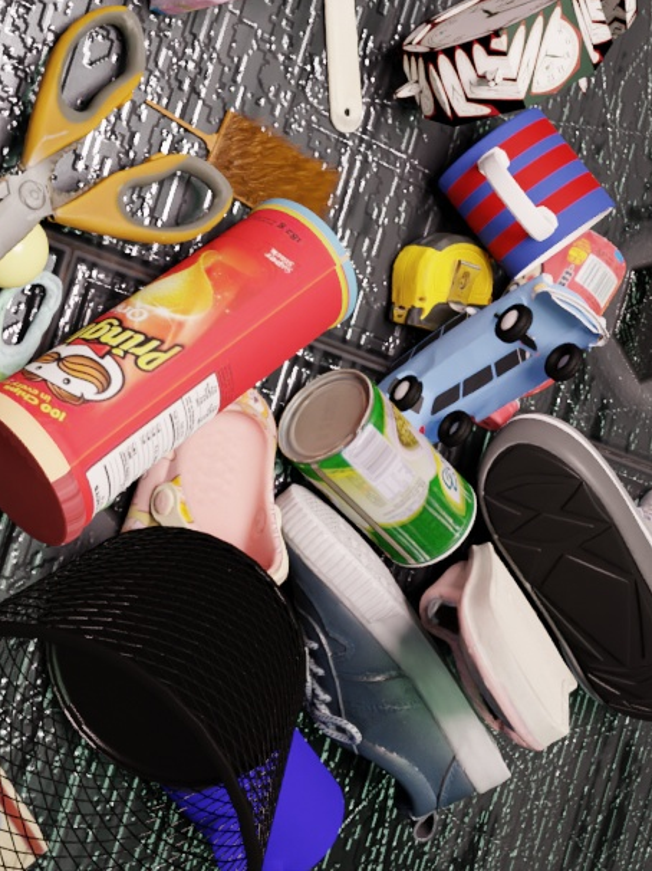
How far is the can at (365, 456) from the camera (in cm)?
78.6
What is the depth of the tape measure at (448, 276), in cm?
82.1
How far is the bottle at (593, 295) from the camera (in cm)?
84.7
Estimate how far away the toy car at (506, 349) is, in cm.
78.4
